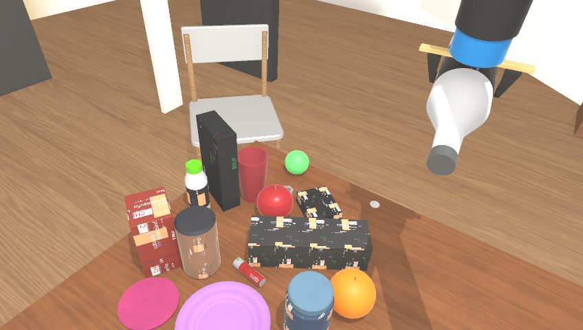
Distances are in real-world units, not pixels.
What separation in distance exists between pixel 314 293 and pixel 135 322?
0.953 feet

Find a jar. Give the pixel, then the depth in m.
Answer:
(309, 302), 0.510 m

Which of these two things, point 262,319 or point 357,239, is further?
point 357,239

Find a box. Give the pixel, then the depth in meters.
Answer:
(153,231), 0.595 meters

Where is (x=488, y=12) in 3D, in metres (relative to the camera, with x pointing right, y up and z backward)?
(0.209, 0.161, -0.396)

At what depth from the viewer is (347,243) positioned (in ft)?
2.145

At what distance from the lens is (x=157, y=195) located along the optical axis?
2.058 ft

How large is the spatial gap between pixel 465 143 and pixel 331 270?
230.3cm

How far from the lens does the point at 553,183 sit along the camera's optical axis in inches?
92.06

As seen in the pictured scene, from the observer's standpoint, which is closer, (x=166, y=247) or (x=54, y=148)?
(x=166, y=247)

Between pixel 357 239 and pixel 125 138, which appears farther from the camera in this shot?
pixel 125 138

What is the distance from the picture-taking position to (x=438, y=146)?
411 millimetres

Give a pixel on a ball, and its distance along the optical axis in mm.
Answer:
(296,162), 852 mm

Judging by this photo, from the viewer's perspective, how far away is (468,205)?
2.149 metres

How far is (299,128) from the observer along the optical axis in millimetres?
2686

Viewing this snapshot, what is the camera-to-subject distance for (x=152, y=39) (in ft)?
7.918

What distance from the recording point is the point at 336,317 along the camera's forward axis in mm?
611

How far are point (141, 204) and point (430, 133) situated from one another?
97.65 inches

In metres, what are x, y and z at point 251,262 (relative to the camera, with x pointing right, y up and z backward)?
(-0.072, -0.176, -0.674)

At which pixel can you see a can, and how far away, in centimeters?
[198, 241], 59.0 centimeters

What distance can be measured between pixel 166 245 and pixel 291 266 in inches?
8.73
